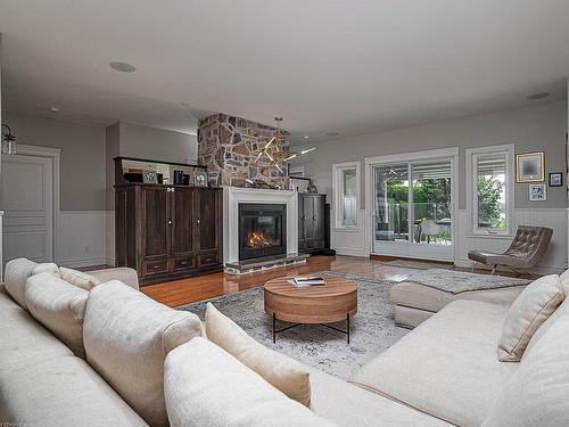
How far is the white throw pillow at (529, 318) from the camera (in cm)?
142.5
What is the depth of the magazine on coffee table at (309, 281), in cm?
292.2
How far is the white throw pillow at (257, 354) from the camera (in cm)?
84.5
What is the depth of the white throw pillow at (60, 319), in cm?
124.7
